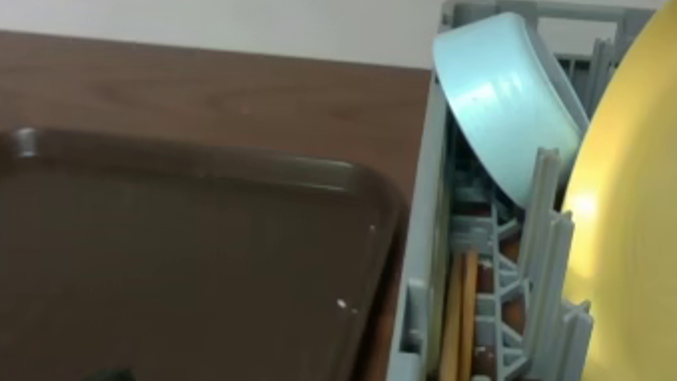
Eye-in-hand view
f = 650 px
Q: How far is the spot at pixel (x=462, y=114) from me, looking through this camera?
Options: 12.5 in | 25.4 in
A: 12.5 in
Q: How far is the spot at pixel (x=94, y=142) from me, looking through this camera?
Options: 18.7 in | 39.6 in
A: 18.7 in
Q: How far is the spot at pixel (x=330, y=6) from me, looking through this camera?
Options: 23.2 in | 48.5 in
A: 23.2 in
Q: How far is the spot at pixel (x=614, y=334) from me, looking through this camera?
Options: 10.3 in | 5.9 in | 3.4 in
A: 10.3 in
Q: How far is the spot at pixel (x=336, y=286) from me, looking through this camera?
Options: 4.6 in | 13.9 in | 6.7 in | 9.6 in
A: 13.9 in
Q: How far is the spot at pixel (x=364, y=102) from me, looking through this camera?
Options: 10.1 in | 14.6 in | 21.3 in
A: 21.3 in
